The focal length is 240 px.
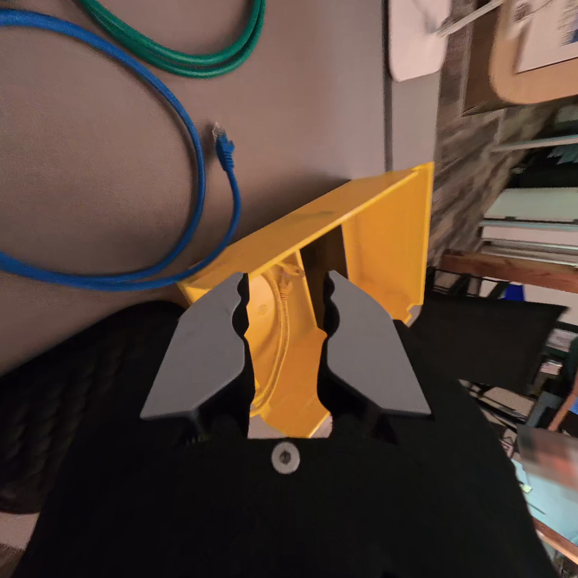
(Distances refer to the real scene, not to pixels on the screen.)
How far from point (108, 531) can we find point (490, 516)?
0.068 meters

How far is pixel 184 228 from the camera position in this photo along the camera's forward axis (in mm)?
220

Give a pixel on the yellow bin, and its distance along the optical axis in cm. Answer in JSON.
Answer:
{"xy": [387, 231], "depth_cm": 35.8}

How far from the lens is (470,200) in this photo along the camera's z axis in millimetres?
2921

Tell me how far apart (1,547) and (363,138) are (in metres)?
1.463

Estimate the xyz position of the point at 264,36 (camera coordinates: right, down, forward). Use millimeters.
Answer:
(-22, -227, 218)

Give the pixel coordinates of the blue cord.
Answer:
(200,162)

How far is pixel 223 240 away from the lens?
22.8 centimetres

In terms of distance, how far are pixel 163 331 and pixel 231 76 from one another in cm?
23.4

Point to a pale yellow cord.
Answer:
[283,315]

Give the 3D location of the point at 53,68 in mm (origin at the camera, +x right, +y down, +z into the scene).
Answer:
(-142, -132, 146)

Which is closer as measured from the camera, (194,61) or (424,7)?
(194,61)

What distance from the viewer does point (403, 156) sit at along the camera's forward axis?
0.419 metres

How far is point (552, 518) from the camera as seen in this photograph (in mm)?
4264

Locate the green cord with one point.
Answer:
(200,59)

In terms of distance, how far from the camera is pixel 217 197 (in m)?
0.232

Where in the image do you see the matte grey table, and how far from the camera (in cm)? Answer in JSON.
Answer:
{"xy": [94, 141], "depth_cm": 16.6}

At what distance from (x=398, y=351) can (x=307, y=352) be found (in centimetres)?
28.6

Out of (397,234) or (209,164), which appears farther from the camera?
(397,234)

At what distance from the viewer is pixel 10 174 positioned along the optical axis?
0.146m

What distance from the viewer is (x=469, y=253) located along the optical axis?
104.93 inches

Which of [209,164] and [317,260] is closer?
[209,164]
